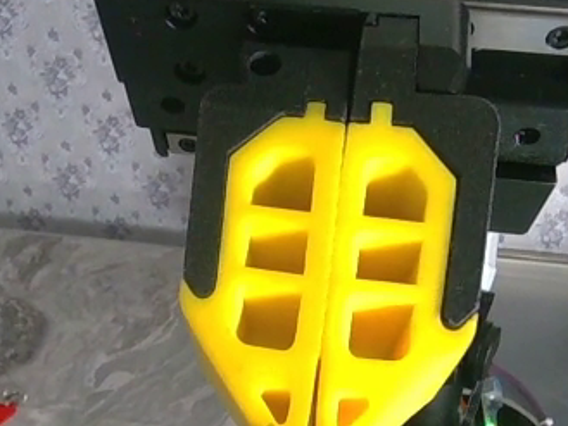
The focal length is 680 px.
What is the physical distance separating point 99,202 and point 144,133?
115 mm

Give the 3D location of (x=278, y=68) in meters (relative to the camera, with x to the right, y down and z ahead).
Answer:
(-0.001, -0.027, 0.133)

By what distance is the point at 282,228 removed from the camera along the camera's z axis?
4.70 inches

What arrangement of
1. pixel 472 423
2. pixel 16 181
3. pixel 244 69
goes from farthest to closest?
pixel 16 181
pixel 472 423
pixel 244 69

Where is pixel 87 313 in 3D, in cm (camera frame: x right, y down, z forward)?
(-19.1, 9.7, 64.4)

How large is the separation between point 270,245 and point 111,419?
44.7cm

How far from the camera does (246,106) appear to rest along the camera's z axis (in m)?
0.125

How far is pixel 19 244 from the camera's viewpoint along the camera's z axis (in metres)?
0.755

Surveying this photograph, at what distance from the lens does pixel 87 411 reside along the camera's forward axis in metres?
0.523

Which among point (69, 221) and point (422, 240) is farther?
point (69, 221)

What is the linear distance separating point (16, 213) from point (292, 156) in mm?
825

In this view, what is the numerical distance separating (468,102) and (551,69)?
0.120 feet

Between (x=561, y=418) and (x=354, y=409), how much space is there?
502 millimetres

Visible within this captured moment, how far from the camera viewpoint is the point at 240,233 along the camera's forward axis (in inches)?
4.68

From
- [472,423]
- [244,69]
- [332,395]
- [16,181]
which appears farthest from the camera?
[16,181]

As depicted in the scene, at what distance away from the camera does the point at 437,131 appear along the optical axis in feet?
0.400

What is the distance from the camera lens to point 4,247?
0.745 m

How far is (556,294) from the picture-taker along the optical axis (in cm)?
71.8

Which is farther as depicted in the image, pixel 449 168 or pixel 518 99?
pixel 518 99

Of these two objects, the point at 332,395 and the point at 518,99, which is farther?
the point at 518,99

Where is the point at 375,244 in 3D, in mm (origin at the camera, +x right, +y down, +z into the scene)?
(16, 6, 119)

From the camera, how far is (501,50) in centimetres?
14.8

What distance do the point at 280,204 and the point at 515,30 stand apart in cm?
6.0
